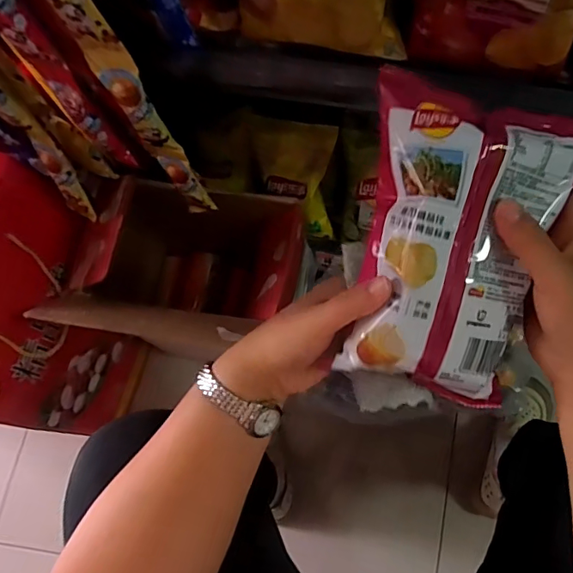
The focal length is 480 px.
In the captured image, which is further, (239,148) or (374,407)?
(239,148)

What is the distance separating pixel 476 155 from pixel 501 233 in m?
0.047

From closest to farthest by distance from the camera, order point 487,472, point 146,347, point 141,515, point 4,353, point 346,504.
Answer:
point 141,515 < point 4,353 < point 487,472 < point 146,347 < point 346,504

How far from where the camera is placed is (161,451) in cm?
33.3

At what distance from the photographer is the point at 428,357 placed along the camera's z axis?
28.9 cm

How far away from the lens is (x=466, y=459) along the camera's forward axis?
2.653 feet

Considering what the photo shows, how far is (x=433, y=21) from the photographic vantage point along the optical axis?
1.402 ft

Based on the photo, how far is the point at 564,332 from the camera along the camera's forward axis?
272 millimetres

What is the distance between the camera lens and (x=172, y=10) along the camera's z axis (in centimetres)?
43.8

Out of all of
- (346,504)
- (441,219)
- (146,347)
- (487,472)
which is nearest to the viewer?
(441,219)

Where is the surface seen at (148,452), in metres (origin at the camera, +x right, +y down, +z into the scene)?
(-0.095, 0.119, 0.342)

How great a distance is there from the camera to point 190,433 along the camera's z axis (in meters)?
0.330

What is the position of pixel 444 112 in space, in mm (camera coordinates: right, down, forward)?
(91, -95, 273)

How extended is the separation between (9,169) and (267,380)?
0.455 m

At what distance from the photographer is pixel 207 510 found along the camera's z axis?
324 millimetres

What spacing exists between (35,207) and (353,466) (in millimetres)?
1136

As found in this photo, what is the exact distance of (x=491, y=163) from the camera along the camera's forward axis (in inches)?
10.59

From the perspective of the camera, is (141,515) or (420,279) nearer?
(420,279)

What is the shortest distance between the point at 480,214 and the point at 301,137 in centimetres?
47.4

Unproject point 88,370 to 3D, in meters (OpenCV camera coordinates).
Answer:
(-0.296, 0.137, 0.777)

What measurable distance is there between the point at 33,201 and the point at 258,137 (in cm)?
31.4

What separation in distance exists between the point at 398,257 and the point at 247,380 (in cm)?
13.2
